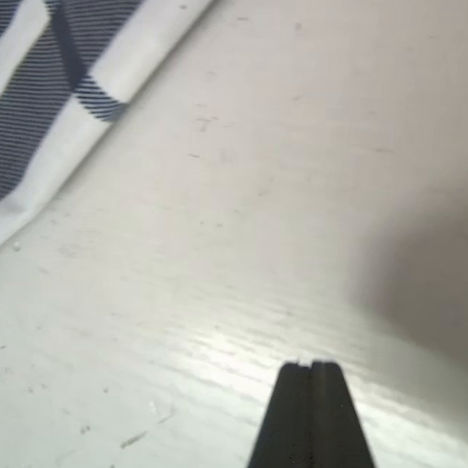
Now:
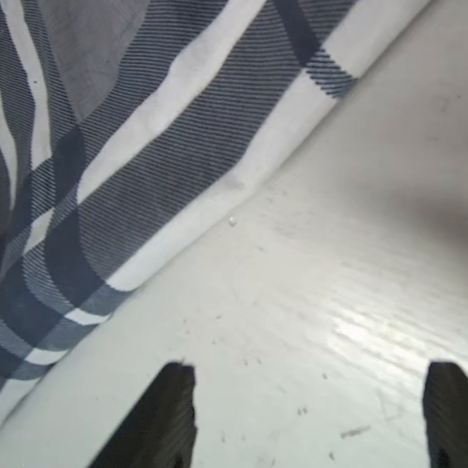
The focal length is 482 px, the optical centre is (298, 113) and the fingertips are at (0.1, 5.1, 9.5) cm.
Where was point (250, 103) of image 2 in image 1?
[30, 126]
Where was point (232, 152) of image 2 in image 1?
[13, 175]
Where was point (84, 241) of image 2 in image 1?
out of view
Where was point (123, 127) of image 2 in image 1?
out of view
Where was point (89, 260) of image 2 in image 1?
out of view
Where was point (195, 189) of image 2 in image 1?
out of view
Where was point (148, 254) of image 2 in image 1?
out of view
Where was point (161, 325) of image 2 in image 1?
out of view
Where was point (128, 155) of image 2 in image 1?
out of view
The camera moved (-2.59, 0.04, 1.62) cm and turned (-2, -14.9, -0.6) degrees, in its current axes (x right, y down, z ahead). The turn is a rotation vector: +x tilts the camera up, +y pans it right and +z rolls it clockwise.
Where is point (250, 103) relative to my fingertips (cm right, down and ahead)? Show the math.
Same point in image 1: (30, 126)
Lens distortion: small
Corrected for the turn = (30, 126) rotated by (2, 14.9, 0.6) degrees = (176, 107)
Shift in x = 176 - 250 = -74 px
Pixels from centre = 176 - 298 = -122 px
Depth = (focal length * move right - pixels from centre * move ahead) / shift = (482 * (-2.59) - (-122) * 1.62) / (-74) = (-1248.38 - (-197.64)) / (-74) = -1050.74 / (-74) = 14.2 cm
Right of the camera = (x - centre x) * depth / focal length = (250 - 298) * 14.2 / 482 = -1.4 cm
Down from the camera = (y - centre y) * depth / focal length = (103 - 113) * 14.2 / 482 = -0.3 cm
From the fingertips = (right, down, depth) - fingertips = (-1.4, -0.3, 14.2) - (0.1, 5.1, 9.5) = (-1.5, -5.4, 4.7) cm
Between the fingers? no
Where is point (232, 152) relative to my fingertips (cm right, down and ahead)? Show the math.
Same point in image 1: (13, 175)
Lens distortion: small
Corrected for the turn = (13, 175) rotated by (2, 14.9, 0.6) degrees = (163, 150)
Shift in x = 163 - 232 = -69 px
Pixels from centre = 163 - 298 = -135 px
Depth = (focal length * move right - pixels from centre * move ahead) / shift = (482 * (-2.59) - (-135) * 1.62) / (-69) = (-1248.38 - (-218.7)) / (-69) = -1029.68 / (-69) = 14.9 cm
Right of the camera = (x - centre x) * depth / focal length = (232 - 298) * 14.9 / 482 = -2.0 cm
Down from the camera = (y - centre y) * depth / focal length = (152 - 113) * 14.9 / 482 = 1.2 cm
From the fingertips = (right, down, depth) - fingertips = (-2.0, 1.2, 14.9) - (0.1, 5.1, 9.5) = (-2.1, -3.9, 5.4) cm
Between the fingers? no
